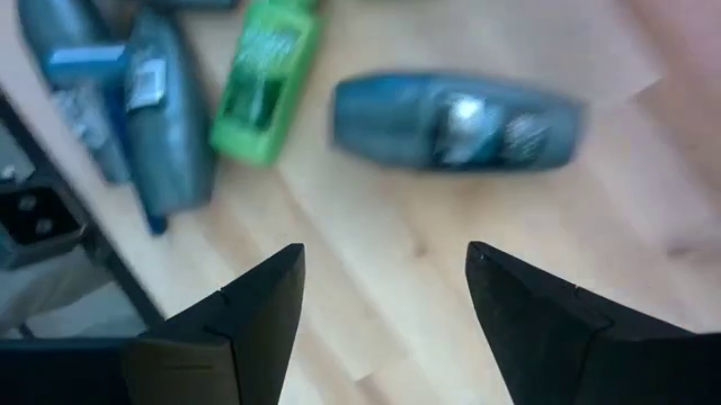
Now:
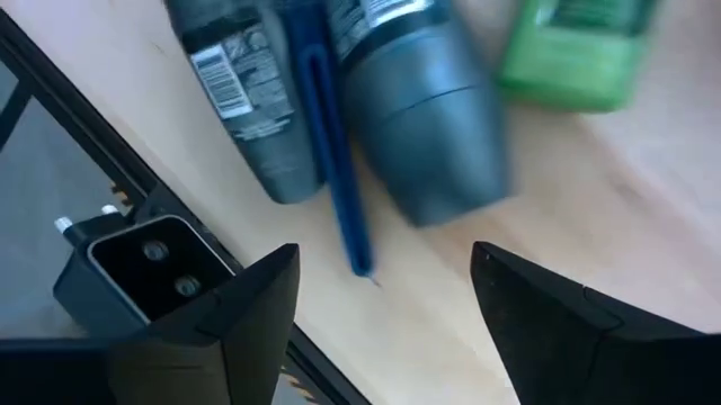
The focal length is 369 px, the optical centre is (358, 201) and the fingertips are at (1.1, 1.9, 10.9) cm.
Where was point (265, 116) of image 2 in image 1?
[97, 135]
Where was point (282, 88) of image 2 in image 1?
[102, 122]
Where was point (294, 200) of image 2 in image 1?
[117, 186]
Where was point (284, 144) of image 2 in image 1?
[108, 154]
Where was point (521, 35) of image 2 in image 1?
[215, 120]
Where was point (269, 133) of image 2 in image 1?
[100, 146]
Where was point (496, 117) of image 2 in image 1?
[203, 162]
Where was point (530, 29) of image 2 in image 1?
[218, 118]
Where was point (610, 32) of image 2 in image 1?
[248, 126]
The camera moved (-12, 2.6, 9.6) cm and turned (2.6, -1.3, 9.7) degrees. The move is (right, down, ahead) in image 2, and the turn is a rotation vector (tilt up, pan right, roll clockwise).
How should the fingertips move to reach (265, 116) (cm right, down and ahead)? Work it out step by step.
Same point in image 1: (97, 135)
Lens distortion: small
Without the rotation = (97, 135) rotated by (-2.6, 1.3, -9.7) degrees = (105, 196)
Disparity in x = 105 - 265 = -160 px
Pixels from centre = 105 - 358 = -253 px
Depth = (focal length · move right - pixels from centre · move ahead) / disparity = (369 · (-12) - (-253) · 9.6) / (-160) = (-4428 - (-2428.8)) / (-160) = -1999.2 / (-160) = 12.5 cm
Right of the camera = (x - centre x) · depth / focal length = (265 - 358) · 12.5 / 369 = -3.2 cm
Down from the camera = (y - centre y) · depth / focal length = (116 - 201) · 12.5 / 369 = -2.9 cm
From the fingertips = (right, down, depth) - fingertips = (-3.2, -2.9, 12.5) - (1.1, 1.9, 10.9) = (-4.3, -4.8, 1.6) cm
Between the fingers? no
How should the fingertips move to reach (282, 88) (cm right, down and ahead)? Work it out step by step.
Same point in image 1: (102, 122)
Lens distortion: small
Without the rotation = (102, 122) rotated by (-2.6, 1.3, -9.7) degrees = (108, 183)
Disparity in x = 108 - 282 = -174 px
Pixels from centre = 108 - 358 = -250 px
Depth = (focal length · move right - pixels from centre · move ahead) / disparity = (369 · (-12) - (-250) · 9.6) / (-174) = (-4428 - (-2400)) / (-174) = -2028 / (-174) = 11.7 cm
Right of the camera = (x - centre x) · depth / focal length = (282 - 358) · 11.7 / 369 = -2.4 cm
Down from the camera = (y - centre y) · depth / focal length = (88 - 201) · 11.7 / 369 = -3.6 cm
From the fingertips = (right, down, depth) - fingertips = (-2.4, -3.6, 11.7) - (1.1, 1.9, 10.9) = (-3.5, -5.5, 0.8) cm
Between the fingers? no
